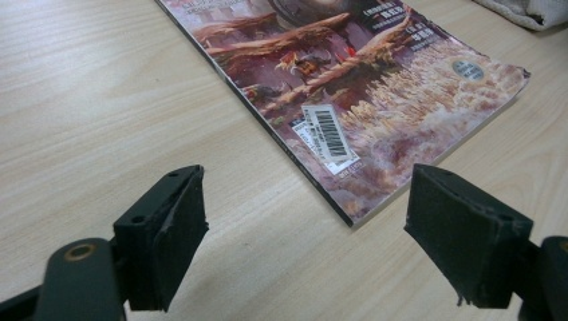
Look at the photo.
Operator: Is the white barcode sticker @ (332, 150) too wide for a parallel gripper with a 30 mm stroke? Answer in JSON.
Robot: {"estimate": false}
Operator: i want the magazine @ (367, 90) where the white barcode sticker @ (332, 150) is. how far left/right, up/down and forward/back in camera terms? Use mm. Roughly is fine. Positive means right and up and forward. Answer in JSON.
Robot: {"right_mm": -27, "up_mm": -41, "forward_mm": -25}
